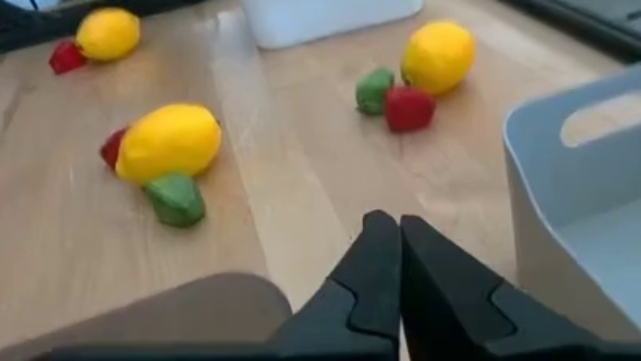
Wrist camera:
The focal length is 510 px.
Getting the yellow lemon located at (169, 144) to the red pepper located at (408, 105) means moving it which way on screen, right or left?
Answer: right
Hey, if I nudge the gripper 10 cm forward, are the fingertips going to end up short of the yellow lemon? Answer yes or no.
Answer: yes
